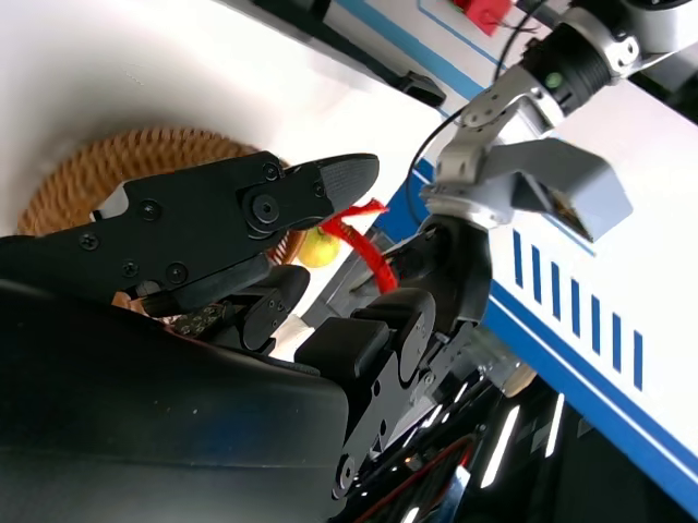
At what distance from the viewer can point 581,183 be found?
23.9 cm

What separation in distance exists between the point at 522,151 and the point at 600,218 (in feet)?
0.224

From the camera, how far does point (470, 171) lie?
32.4 cm

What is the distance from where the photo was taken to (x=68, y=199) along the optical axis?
7.82 inches

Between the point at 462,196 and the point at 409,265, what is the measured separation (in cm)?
7.0

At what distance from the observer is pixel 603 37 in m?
0.313

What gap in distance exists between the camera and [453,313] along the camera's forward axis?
32.6cm

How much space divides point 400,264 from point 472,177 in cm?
8.7

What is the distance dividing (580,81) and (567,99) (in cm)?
1.5

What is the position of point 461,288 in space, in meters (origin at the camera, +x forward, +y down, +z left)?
(0.328, 0.018, -0.083)

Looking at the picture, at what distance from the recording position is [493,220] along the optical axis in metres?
0.330

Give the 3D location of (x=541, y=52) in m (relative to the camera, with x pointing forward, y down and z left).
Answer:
(0.330, -0.165, -0.147)

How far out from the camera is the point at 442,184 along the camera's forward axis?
1.150ft

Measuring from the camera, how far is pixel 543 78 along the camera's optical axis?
32.7cm

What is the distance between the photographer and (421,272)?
12.64 inches

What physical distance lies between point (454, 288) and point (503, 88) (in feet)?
0.543

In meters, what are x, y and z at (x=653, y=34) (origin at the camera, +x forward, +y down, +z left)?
(0.306, -0.166, -0.217)
